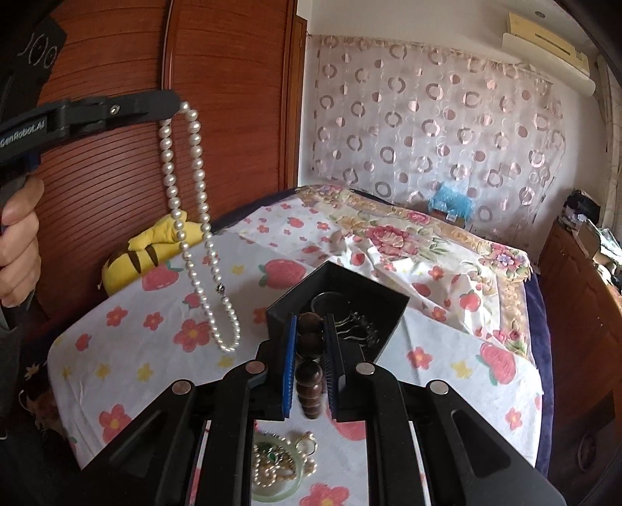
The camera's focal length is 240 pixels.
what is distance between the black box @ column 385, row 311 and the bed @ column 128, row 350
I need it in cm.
Approx. 35.6 cm.

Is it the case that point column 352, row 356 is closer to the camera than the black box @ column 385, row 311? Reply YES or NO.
YES.

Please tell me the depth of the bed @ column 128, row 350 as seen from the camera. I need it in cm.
Approx. 24.2 cm.

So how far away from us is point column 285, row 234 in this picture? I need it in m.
Approx. 0.961 m.

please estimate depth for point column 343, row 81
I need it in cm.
Approx. 163.5 cm.

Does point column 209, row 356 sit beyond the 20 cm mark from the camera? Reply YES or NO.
YES.

